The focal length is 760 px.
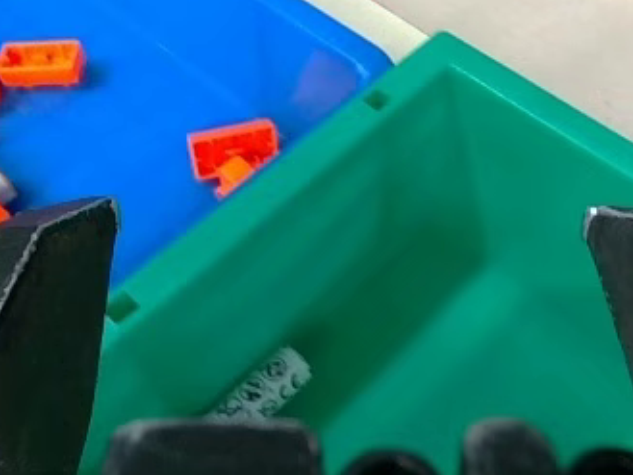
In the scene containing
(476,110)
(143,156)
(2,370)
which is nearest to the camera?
(2,370)

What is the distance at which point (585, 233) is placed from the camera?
0.326 feet

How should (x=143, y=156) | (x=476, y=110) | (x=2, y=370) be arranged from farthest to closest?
(x=143, y=156)
(x=476, y=110)
(x=2, y=370)

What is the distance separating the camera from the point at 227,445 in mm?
52

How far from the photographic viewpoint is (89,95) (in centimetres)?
28.6

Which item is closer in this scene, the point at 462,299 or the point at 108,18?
the point at 462,299

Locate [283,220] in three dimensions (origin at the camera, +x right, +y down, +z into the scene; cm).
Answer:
(-0.8, -0.4, 18.3)

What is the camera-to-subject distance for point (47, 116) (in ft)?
0.923

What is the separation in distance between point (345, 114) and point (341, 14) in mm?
124

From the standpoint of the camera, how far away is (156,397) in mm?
188

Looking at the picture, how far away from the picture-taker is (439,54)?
0.198 meters

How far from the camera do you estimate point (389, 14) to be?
30.4 cm

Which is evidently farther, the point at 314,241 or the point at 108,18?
the point at 108,18

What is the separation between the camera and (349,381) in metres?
0.221

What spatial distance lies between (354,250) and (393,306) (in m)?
0.025

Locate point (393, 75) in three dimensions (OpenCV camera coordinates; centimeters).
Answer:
(2.0, -4.2, 19.6)

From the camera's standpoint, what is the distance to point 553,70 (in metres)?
0.290

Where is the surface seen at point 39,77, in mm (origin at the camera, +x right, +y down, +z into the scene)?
(-105, -61, 282)

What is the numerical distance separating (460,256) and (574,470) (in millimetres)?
189

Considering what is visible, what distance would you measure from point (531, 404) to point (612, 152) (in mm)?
77

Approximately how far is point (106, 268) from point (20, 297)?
1.05 inches

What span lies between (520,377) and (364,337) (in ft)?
0.151

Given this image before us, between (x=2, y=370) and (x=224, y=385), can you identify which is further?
(x=224, y=385)
